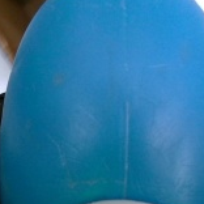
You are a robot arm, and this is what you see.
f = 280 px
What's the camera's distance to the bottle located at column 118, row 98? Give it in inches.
2.7 inches.
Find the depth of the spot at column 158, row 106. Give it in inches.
2.7 inches.
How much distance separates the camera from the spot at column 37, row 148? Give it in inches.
2.7 inches.
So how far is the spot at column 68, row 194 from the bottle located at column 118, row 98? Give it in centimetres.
2.5 centimetres.
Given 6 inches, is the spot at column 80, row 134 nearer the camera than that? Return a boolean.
True
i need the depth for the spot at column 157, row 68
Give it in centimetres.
7.1 centimetres.
